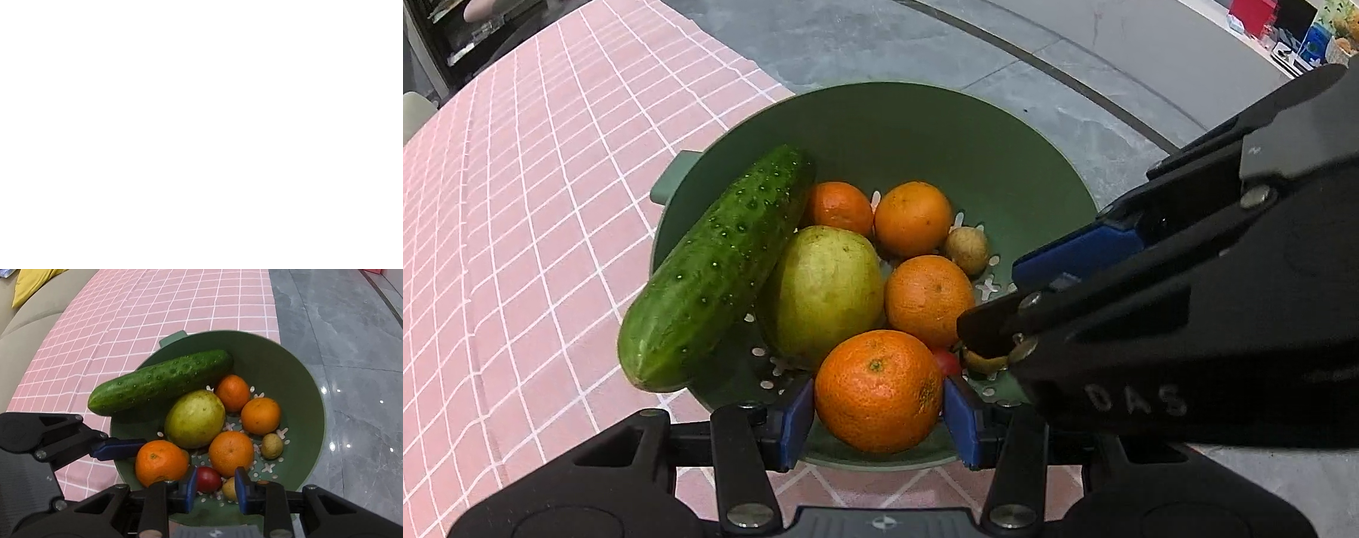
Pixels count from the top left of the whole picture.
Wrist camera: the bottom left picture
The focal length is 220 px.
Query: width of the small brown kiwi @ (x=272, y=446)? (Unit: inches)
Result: 1.0 inches
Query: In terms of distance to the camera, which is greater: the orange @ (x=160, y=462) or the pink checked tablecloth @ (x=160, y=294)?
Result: the pink checked tablecloth
